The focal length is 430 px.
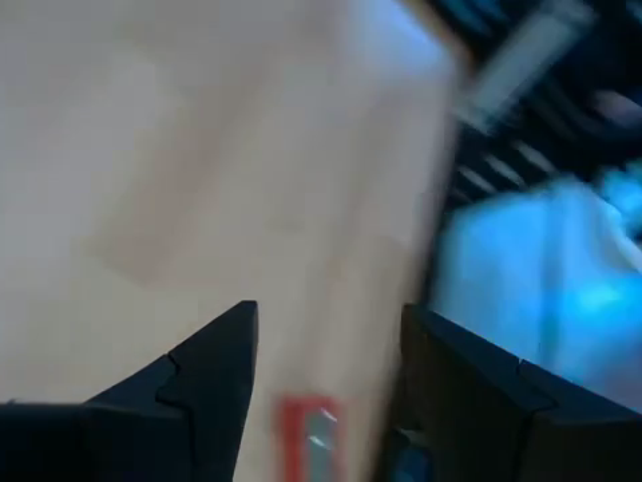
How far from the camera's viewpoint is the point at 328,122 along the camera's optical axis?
34.3cm

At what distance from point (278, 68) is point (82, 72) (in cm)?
14.1

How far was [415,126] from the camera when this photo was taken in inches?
16.14

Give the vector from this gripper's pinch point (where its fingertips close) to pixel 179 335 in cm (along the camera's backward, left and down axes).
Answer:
(-12.4, 8.0, 3.2)

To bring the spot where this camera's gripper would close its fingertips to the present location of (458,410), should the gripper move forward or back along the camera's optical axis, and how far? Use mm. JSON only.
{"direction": "back", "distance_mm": 32}

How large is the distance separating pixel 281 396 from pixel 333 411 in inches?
1.59

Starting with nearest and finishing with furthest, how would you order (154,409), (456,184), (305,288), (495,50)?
1. (154,409)
2. (305,288)
3. (456,184)
4. (495,50)

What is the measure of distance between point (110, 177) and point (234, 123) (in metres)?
0.09

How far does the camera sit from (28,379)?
7.38 inches

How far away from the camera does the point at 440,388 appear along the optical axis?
0.08 meters

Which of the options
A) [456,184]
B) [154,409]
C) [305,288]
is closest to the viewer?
[154,409]

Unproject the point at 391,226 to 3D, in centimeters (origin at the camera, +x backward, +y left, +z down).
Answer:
(-35.7, -5.6, -1.1)

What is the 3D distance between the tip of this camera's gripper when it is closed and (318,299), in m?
0.19

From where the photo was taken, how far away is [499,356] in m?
0.08

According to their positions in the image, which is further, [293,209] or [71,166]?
[293,209]

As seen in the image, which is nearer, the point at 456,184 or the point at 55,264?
the point at 55,264

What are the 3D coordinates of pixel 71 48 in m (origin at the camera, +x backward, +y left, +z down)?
(-0.234, 0.142, -0.109)

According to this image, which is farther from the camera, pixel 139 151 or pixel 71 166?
pixel 139 151

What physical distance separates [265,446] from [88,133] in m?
0.20

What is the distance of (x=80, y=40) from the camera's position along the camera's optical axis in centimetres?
23.9

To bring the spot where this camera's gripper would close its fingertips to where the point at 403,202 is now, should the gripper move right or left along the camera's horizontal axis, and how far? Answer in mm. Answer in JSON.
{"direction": "right", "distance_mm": 67}

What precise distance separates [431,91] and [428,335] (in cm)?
39.7

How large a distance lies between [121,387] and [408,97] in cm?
40.2

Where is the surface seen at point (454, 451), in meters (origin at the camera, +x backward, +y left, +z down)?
(-0.080, -0.024, 0.038)

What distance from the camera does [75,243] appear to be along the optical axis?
0.21m

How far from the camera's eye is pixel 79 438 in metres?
0.03

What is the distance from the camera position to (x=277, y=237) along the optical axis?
0.29m
